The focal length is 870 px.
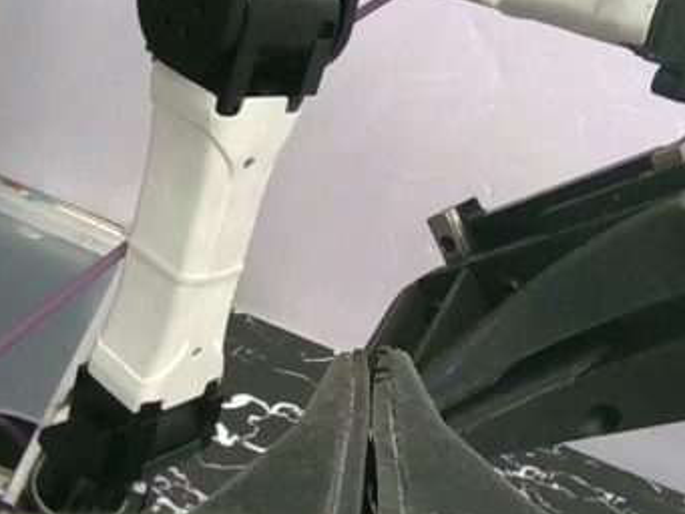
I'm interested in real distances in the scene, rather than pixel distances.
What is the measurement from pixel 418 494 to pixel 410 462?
0.033 feet

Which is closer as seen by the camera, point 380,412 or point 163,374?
point 380,412

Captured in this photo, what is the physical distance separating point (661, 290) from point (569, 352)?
29 mm

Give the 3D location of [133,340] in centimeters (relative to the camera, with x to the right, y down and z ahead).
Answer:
(-11.6, 4.7, 49.3)

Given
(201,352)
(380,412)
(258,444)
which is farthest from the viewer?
(258,444)

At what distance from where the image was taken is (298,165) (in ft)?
2.645

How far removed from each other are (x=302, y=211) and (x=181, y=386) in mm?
353

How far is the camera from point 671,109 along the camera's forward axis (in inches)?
29.24

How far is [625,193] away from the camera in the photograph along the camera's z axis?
0.710ft

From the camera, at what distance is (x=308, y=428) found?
106 millimetres

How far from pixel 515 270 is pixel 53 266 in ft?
2.015

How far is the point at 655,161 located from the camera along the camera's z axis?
0.216m

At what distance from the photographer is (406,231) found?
834 millimetres

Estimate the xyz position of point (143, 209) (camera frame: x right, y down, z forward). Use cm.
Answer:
(-10.4, -2.5, 46.4)

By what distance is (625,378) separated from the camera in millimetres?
209

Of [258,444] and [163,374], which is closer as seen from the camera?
[163,374]

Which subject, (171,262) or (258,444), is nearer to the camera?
(171,262)

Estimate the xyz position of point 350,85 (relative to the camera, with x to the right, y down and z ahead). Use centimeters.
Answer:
(0.8, -14.9, 75.8)

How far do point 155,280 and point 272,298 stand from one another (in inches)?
16.00

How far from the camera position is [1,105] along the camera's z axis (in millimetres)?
795

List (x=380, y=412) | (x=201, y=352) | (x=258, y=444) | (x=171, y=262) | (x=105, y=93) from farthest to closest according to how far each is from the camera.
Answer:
(x=105, y=93) > (x=258, y=444) > (x=201, y=352) > (x=171, y=262) > (x=380, y=412)

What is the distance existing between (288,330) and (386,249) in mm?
126

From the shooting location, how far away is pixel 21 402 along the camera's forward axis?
650 mm
